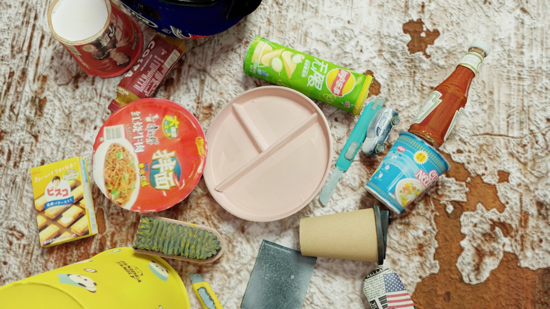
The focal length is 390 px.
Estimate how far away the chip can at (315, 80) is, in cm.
68.3
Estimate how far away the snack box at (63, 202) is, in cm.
68.4
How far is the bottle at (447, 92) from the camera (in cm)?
67.2
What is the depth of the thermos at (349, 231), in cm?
62.7
